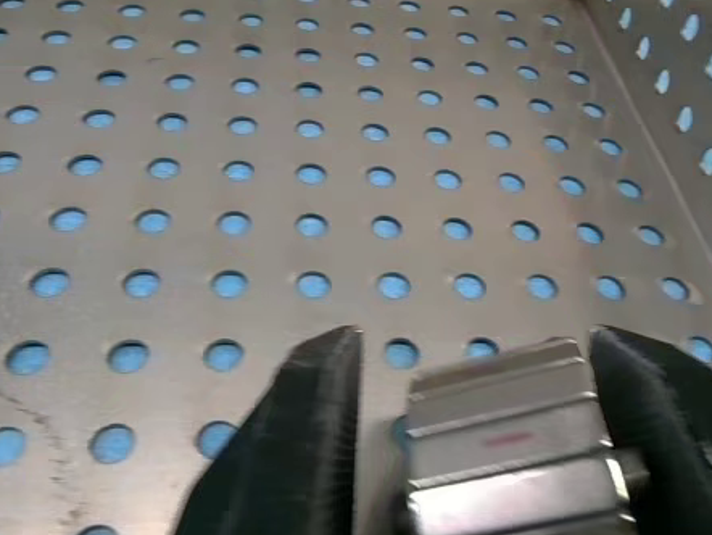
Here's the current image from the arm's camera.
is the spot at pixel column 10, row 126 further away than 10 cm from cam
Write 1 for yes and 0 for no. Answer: 1
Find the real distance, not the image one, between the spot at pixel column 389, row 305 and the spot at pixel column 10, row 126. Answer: 9.7 cm
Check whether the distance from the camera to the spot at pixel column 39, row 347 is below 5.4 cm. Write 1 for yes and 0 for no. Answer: 0
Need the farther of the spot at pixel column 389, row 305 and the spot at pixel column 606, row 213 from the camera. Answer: The spot at pixel column 606, row 213
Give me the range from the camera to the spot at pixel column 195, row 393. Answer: 11.3 cm
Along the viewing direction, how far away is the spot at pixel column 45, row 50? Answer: 16.8 cm
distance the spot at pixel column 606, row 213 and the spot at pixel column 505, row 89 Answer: 4.9 cm
